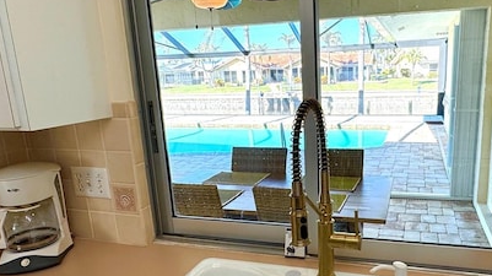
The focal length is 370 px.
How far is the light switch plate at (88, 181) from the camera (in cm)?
130.3
